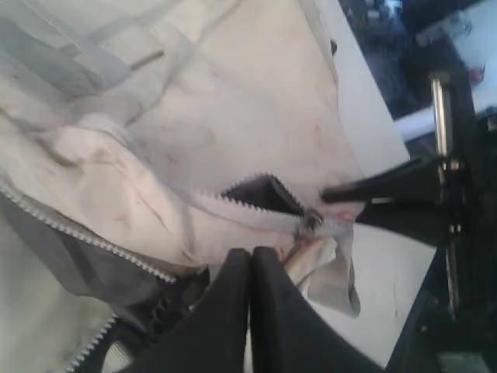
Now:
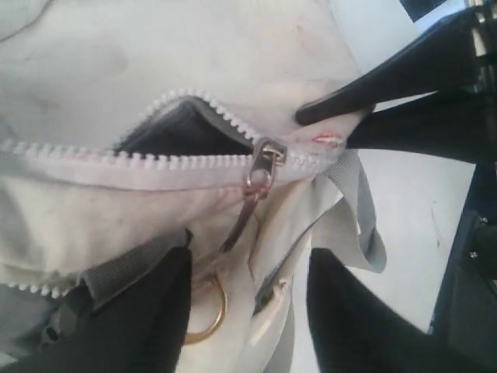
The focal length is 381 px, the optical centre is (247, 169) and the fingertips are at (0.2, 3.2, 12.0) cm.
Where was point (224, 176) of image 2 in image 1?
[288, 226]
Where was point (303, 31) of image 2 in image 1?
[320, 131]
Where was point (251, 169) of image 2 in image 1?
[303, 225]
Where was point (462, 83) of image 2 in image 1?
[431, 197]
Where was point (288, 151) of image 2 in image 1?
[324, 219]
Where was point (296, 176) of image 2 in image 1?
[323, 235]
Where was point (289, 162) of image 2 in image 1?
[323, 226]
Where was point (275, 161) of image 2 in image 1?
[317, 223]
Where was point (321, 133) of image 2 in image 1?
[341, 211]
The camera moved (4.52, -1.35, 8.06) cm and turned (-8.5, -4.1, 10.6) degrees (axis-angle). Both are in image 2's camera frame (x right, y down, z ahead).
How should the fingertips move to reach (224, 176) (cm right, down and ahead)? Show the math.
In image 1: (288, 226)
Lens distortion: small
Without the rotation = (288, 226) rotated by (8.5, 4.1, -10.6) degrees = (320, 159)
Parallax in x = 320 - 224 = 96 px
Pixels from centre = 320 - 247 = 73 px
Depth = (focal length × move right - pixels from centre × move ahead) / parallax = (381 × 4.52 - 73 × 8.06) / 96 = (1722.12 - 588.38) / 96 = 1133.74 / 96 = 11.8 cm
Right of the camera = (x - centre x) × depth / focal length = (224 - 247) × 11.8 / 381 = -0.7 cm
Down from the camera = (y - centre y) × depth / focal length = (176 - 169) × 11.8 / 381 = 0.2 cm
Offset = (right, down, depth) - fingertips = (-0.7, 0.2, 11.8) - (0.2, 3.2, 12.0) = (-0.9, -3.0, -0.2) cm
Would the fingertips close on that exact spot? no
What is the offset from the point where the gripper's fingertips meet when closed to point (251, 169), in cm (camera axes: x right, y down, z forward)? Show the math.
In image 1: (303, 225)
Lens distortion: small
Without the rotation = (303, 225) rotated by (8.5, 4.1, -10.6) degrees = (335, 155)
Parallax in x = 335 - 251 = 84 px
Pixels from centre = 335 - 247 = 88 px
Depth = (focal length × move right - pixels from centre × move ahead) / parallax = (381 × 4.52 - 88 × 8.06) / 84 = (1722.12 - 709.28) / 84 = 1012.84 / 84 = 12.1 cm
Right of the camera = (x - centre x) × depth / focal length = (251 - 247) × 12.1 / 381 = 0.1 cm
Down from the camera = (y - centre y) × depth / focal length = (169 - 169) × 12.1 / 381 = 0.0 cm
Offset = (right, down, depth) - fingertips = (0.1, 0.0, 12.1) - (0.2, 3.2, 12.0) = (-0.1, -3.2, 0.1) cm
Would the fingertips close on that exact spot? no
